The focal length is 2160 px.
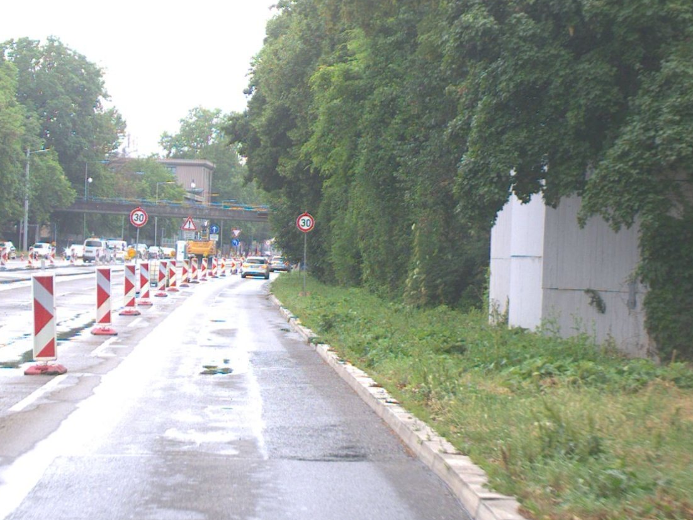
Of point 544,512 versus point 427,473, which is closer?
point 544,512

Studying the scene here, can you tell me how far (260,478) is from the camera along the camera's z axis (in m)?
14.7

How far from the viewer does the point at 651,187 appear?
88.2ft

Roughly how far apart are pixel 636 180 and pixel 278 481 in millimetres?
13358

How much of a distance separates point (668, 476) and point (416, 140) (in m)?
33.6

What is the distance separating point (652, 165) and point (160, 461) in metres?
12.7

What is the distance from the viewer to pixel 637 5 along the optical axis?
97.9 ft

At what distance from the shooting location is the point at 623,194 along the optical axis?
2701 centimetres

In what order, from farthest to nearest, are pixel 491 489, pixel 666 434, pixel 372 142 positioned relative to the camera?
1. pixel 372 142
2. pixel 666 434
3. pixel 491 489

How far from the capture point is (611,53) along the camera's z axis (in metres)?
28.5

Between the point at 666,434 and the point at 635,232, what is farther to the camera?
the point at 635,232

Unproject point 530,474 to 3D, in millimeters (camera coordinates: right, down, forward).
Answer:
(1155, 1335, 13543)

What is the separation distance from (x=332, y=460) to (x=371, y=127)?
133ft

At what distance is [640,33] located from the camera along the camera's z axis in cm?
2811

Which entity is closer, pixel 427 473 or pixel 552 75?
pixel 427 473

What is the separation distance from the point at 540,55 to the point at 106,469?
47.5 feet

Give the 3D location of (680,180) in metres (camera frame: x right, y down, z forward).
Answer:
(4.35, -1.02, 28.31)

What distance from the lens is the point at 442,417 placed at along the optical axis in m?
18.7

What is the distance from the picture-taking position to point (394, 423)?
20016 millimetres

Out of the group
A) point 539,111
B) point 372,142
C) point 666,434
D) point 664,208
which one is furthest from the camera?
point 372,142

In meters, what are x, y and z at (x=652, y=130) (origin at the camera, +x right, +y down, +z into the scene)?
(3.83, -1.61, 27.21)

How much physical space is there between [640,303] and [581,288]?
0.95m

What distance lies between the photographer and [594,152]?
2844 centimetres
